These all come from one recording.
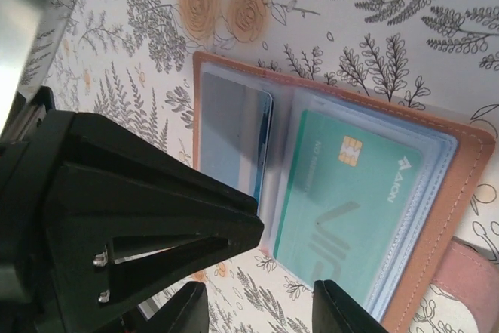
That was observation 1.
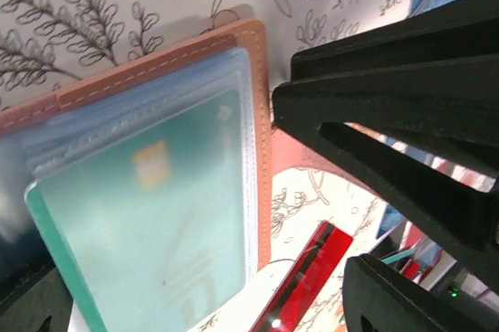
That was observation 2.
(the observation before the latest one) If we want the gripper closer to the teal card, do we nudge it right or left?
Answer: Right.
